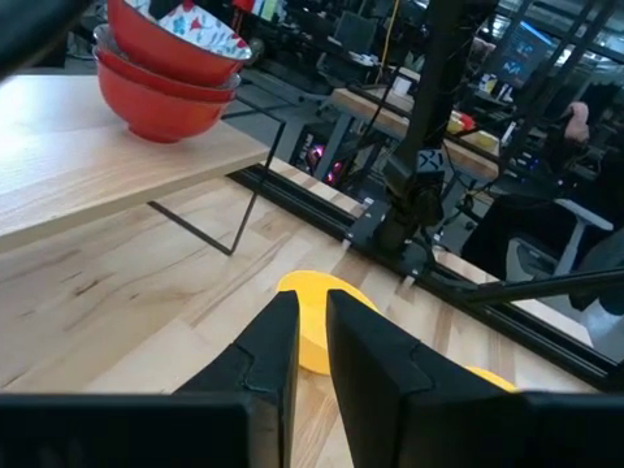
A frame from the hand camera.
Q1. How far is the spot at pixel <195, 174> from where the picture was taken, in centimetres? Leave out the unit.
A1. 33.3

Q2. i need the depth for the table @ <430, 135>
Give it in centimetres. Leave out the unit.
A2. 55.6

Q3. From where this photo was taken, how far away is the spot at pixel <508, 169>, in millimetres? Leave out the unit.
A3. 2012

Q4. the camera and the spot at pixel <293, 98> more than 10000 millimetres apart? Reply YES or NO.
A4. NO

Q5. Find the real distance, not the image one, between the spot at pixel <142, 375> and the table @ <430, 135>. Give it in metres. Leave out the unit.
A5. 0.439

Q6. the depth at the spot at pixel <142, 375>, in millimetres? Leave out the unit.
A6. 332

